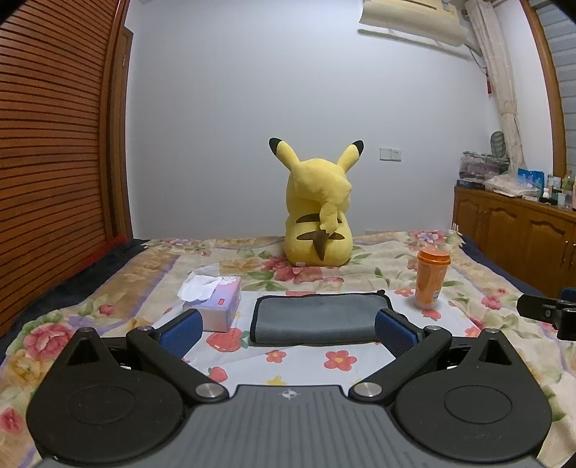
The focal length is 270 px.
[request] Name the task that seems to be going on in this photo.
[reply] tabletop object handling with a gripper
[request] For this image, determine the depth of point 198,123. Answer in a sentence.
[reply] Looking through the camera, point 198,123 is about 64.8 inches away.
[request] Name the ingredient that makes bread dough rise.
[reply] yeast
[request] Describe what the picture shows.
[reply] A black two-fingered gripper faces a floral-covered surface holding a yellow Pikachu figure, an orange cylindrical container, a dark flat item and a pinkish box with white paper on top, in a room with wooden furniture and pale walls.
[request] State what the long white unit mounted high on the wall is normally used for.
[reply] cooling or heating the room
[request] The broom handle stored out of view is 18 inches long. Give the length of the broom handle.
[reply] 18 inches
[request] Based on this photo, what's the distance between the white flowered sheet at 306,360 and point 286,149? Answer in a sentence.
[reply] The vector from the white flowered sheet at 306,360 to point 286,149 has a length of 29.9 inches.
